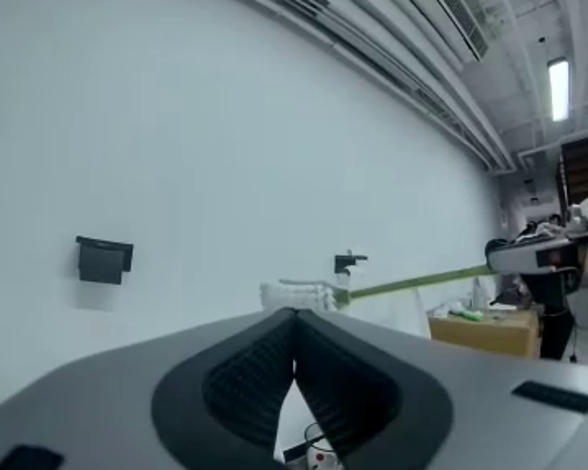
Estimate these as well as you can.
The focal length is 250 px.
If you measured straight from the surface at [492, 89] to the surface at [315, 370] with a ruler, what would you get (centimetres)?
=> 338.7
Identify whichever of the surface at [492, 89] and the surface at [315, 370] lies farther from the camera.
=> surface at [492, 89]
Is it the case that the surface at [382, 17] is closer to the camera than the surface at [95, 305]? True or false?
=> False.
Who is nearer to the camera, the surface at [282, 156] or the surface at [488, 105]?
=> surface at [282, 156]
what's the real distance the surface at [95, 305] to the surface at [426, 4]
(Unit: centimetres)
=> 231.0
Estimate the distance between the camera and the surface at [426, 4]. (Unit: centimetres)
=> 105.0
